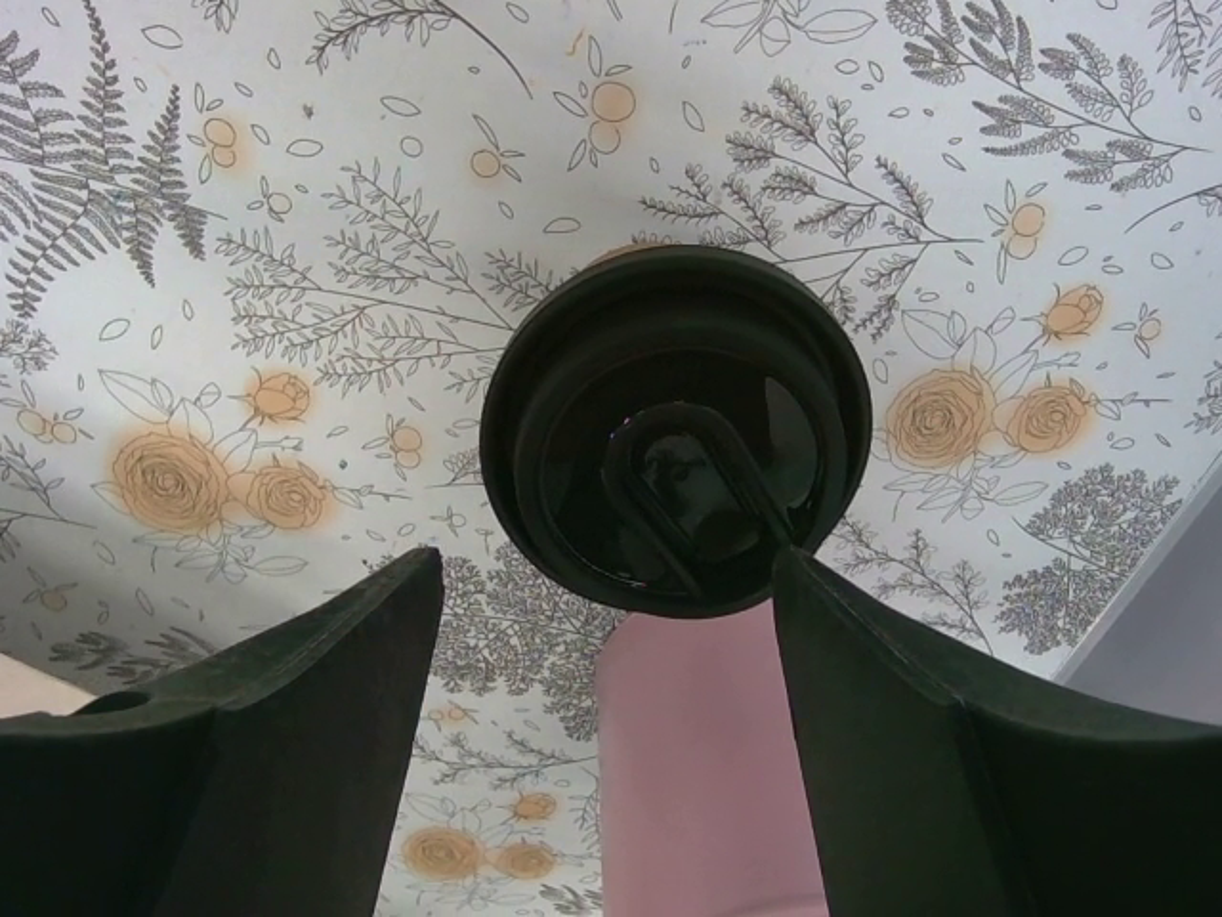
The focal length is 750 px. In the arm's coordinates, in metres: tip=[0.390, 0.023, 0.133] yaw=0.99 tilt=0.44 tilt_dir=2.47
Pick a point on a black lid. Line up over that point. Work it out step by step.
Black lid: at (676, 421)
Spot straight below the gripper: (602, 519)
Error right in the picture ≈ 0.016 m
Error up in the picture ≈ 0.023 m
Picture right, in the arm's axes = (cos(yaw), sin(yaw)) = (cos(0.99), sin(0.99)) = (0.549, 0.836)
Picture up, in the arm's axes = (-sin(yaw), cos(yaw)) = (-0.836, 0.549)
Move = error right × picture right + error up × picture up = 0.016 × (0.549, 0.836) + 0.023 × (-0.836, 0.549) = (-0.010, 0.026) m
New position = tip + move = (0.390, 0.023) + (-0.010, 0.026) = (0.380, 0.049) m
Length of the move = √((-0.010)² + 0.026²) = 0.028 m
Lined up already (within 0.02 m)? 0.028 ≥ 0.02, so no
